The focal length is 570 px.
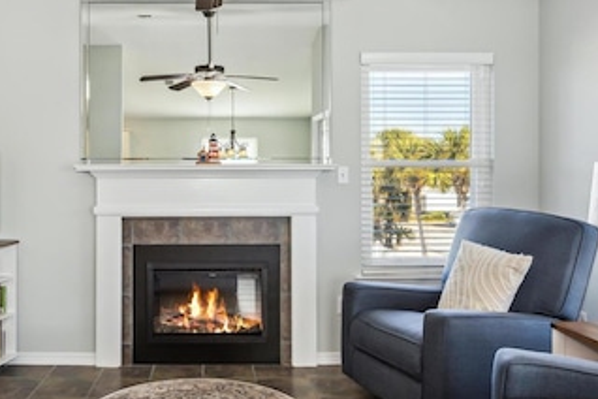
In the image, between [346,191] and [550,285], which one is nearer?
[550,285]

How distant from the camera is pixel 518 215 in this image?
338 cm

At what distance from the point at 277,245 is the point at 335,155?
735 millimetres

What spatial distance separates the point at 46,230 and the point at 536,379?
9.77ft

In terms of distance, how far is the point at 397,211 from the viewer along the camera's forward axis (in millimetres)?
4113

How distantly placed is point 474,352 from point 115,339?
86.9 inches

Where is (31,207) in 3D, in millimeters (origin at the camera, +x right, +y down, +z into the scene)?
(-1825, 60, 3648)

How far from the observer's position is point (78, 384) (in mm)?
3356

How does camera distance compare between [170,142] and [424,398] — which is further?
[170,142]

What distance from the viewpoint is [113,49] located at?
3.67 m

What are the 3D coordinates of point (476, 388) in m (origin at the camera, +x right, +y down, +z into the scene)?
(0.79, 0.86, 2.82)

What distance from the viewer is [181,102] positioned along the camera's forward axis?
3.66 metres

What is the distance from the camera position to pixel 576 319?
300 centimetres

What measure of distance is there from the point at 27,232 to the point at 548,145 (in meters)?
3.55

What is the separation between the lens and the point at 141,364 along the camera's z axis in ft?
12.3

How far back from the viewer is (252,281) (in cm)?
395

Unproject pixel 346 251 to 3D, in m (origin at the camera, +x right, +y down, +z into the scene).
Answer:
(0.30, 0.35, 4.03)

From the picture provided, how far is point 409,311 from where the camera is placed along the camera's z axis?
3.41 meters

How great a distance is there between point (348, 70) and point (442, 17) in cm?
74

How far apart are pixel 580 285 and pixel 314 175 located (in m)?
1.61
